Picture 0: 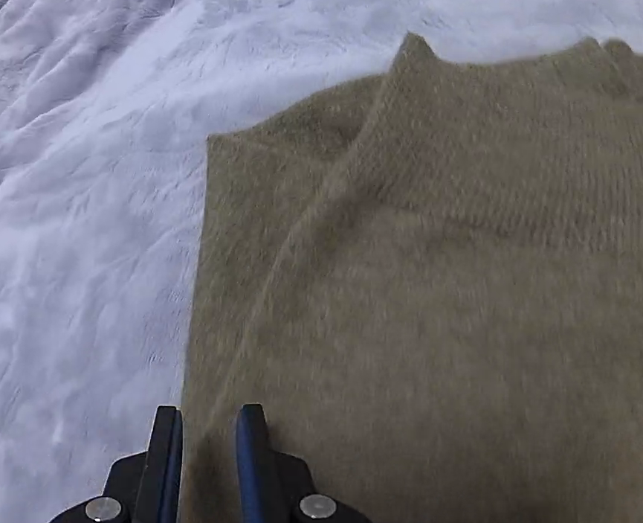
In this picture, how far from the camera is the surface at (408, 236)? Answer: 5.9 inches
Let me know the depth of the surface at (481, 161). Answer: 5.9 inches
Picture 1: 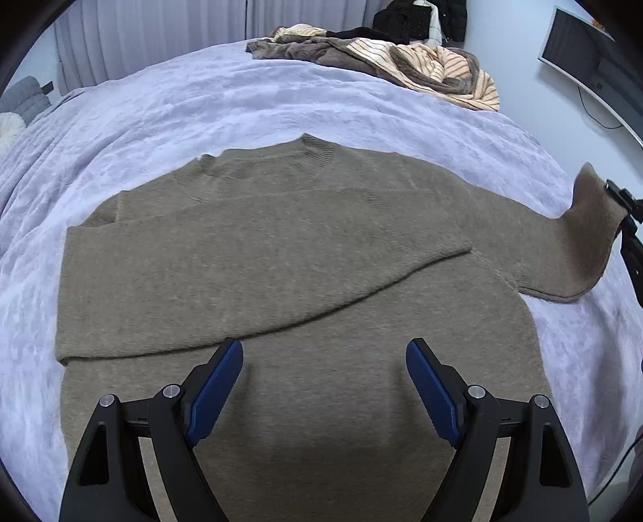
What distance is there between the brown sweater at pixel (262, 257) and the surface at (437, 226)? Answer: 6.0 inches
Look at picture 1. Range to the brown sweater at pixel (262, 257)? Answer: 7.0 inches
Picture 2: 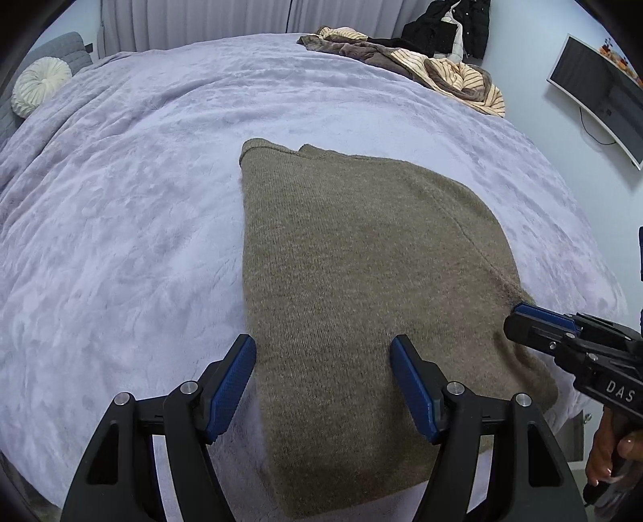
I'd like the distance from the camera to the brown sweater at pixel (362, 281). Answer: 5.4 inches
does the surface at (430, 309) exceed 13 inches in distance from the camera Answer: no
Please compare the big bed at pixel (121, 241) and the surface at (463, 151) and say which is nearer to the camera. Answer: the big bed at pixel (121, 241)
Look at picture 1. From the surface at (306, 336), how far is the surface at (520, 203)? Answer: 12.5 inches
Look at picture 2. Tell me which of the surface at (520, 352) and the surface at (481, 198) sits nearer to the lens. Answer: the surface at (520, 352)
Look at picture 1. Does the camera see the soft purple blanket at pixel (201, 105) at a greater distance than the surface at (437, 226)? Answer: yes
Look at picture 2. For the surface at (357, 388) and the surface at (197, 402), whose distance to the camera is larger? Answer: the surface at (357, 388)
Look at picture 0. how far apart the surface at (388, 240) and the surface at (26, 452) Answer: 7.2 inches
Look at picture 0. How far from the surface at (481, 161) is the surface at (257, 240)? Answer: 3.4 inches
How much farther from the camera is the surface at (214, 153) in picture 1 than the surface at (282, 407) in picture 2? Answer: 5.6 inches
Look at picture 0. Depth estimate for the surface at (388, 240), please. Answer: 5.9 inches
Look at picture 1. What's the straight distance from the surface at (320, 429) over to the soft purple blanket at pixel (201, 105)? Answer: 17.8 inches
